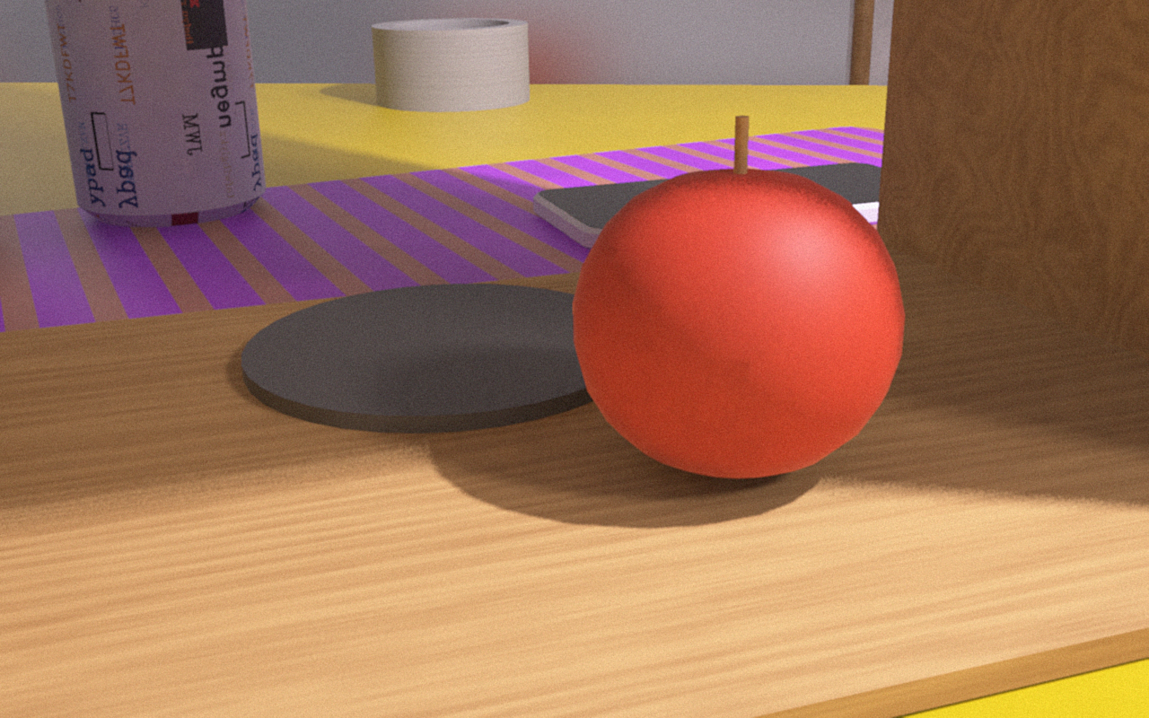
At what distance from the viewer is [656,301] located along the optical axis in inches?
7.86

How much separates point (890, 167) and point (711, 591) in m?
0.23

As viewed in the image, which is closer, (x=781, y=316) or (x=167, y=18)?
(x=781, y=316)

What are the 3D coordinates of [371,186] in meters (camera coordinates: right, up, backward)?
(-0.088, 0.075, -0.515)

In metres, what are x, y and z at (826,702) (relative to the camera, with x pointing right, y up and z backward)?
(0.034, -0.047, -0.162)

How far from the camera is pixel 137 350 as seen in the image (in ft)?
0.99

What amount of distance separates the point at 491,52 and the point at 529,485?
53.8 centimetres

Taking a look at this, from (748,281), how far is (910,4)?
0.20 meters

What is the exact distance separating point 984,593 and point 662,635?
0.05 metres

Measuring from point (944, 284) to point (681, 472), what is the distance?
0.15 meters

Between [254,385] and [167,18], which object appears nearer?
[254,385]

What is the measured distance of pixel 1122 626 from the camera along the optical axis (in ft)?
0.58

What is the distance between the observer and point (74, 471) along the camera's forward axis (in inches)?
9.21

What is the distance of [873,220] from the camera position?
434mm

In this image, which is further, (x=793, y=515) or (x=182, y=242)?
(x=182, y=242)

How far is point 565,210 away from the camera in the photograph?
1.407 feet

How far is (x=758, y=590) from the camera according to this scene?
189mm

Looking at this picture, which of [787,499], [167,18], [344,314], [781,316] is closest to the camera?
[781,316]

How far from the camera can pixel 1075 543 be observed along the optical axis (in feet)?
0.66

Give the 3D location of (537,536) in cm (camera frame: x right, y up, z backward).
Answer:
(-0.7, -3.1, -20.6)

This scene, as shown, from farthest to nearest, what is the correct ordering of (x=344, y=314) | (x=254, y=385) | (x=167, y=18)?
(x=167, y=18) > (x=344, y=314) > (x=254, y=385)

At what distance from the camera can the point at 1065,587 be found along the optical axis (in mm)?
188

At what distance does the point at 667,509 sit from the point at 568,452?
0.03 meters
